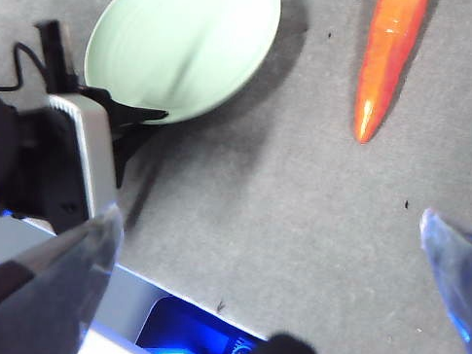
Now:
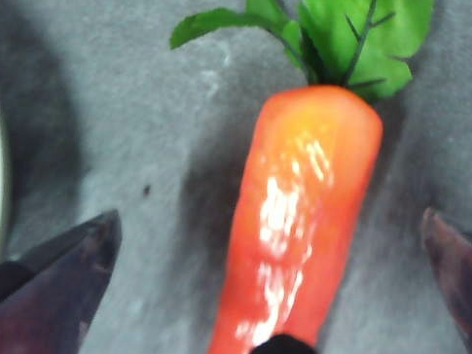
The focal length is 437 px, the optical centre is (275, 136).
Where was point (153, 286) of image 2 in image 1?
[333, 67]
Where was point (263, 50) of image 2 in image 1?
out of view
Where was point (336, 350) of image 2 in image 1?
[409, 82]
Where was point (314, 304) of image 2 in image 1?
[401, 49]
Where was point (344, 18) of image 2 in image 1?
out of view
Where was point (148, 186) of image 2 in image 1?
[330, 33]
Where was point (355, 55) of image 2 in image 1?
out of view
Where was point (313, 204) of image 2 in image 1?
[401, 10]
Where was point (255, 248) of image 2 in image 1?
[380, 27]
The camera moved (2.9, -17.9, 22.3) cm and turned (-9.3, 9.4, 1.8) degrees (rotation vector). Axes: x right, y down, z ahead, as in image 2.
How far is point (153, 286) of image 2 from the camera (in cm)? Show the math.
In image 1: (333, 67)
Lens distortion: small
Corrected for the turn = (333, 67) rotated by (9.3, -9.4, -1.8) degrees = (258, -8)
Parallax in y = -8 - 286 = -294 px
Pixels from centre = -8 - 136 = -144 px
Depth = (focal length · move down - pixels from centre · move ahead) / parallax = (437 · (-17.9) - (-144) · 22.3) / (-294) = (-7822.3 - (-3211.2)) / (-294) = -4611.1 / (-294) = 15.7 cm
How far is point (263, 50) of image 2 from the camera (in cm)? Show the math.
In image 1: out of view, so can't triangulate
Estimated depth ≈ 16.8 cm
